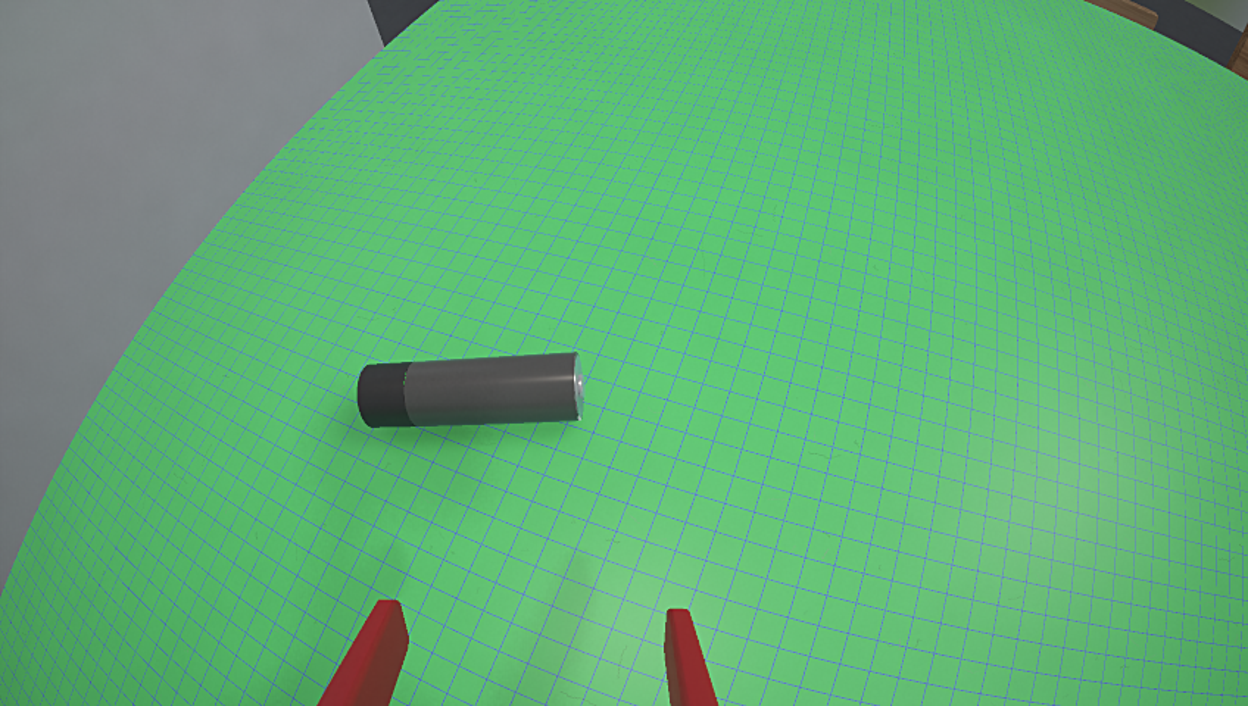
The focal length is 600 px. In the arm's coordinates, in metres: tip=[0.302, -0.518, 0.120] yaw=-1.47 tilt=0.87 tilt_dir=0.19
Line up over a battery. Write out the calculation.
Battery: at (473, 391)
Going straight down, the gripper lands at: (580, 650)
Error right in the image ≈ -0.030 m
Error up in the image ≈ 0.071 m
Image right, in the arm's axes = (cos(yaw), sin(yaw)) = (cos(-1.47), sin(-1.47)) = (0.101, -0.995)
Image up, in the arm's axes = (-sin(yaw), cos(yaw)) = (0.995, 0.101)
Move = error right × image right + error up × image up = -0.030 × (0.101, -0.995) + 0.071 × (0.995, 0.101) = (0.068, 0.037) m
New position = tip + move = (0.302, -0.518) + (0.068, 0.037) = (0.370, -0.481) m
Distance to move = √(0.068² + 0.037²) = 0.077 m
Lined up already (within 0.02 m)? 0.077 ≥ 0.02, so no
